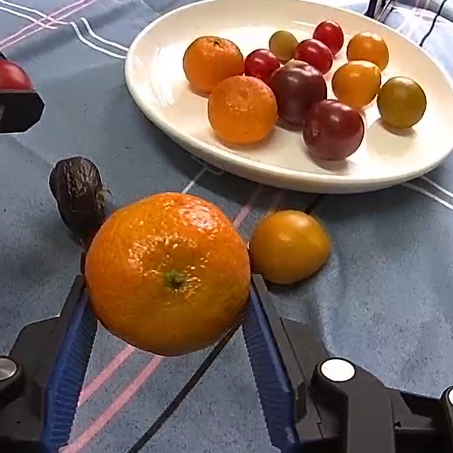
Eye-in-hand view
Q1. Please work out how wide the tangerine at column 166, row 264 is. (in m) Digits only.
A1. 0.042

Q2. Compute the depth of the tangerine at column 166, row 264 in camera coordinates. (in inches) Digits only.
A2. 4.0

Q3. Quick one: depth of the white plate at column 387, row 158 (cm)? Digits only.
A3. 26.7

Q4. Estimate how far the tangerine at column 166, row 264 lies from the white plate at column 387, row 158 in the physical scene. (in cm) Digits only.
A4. 22.3

